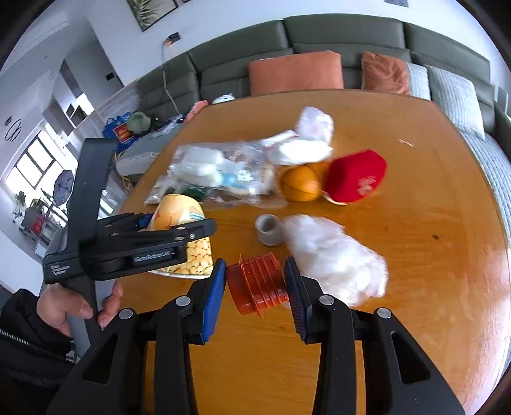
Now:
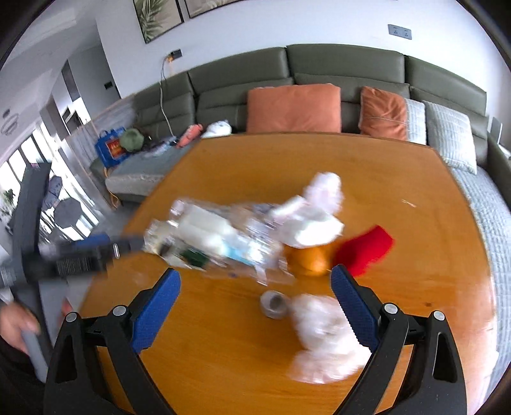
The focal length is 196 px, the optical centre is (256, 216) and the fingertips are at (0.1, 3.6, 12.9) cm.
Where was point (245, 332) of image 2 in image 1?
[240, 261]
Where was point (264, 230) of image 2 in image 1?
[255, 156]
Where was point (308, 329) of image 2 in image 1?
[299, 245]
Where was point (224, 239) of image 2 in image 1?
[218, 169]
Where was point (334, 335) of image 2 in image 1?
[328, 250]
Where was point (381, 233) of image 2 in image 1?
[373, 155]
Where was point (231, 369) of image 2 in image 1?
[225, 301]
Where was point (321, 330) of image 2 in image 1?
[312, 244]
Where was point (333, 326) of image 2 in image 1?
[326, 241]
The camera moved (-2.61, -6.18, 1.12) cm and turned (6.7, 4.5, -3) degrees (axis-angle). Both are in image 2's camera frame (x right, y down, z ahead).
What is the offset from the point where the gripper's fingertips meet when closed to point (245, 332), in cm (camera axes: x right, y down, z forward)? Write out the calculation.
In image 1: (240, 261)
Lens distortion: too large to triangulate
Estimated depth: about 20.6 cm
Right of the camera: about -1.3 cm
Down from the camera: about 14.0 cm
Offset = (right, down, depth) - fingertips = (-1.3, 14.0, 20.6) - (0.1, 3.6, 12.9) = (-1.4, 10.4, 7.7) cm
If I closed now, would that point be between the fingertips? no
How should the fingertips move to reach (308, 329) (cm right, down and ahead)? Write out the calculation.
In image 1: (299, 245)
Lens distortion: too large to triangulate
Estimated depth: about 16.4 cm
Right of the camera: about 5.1 cm
Down from the camera: about 11.1 cm
Offset = (right, down, depth) - fingertips = (5.1, 11.1, 16.4) - (0.1, 3.6, 12.9) = (5.0, 7.5, 3.5) cm
If I closed now, would that point be between the fingertips? no
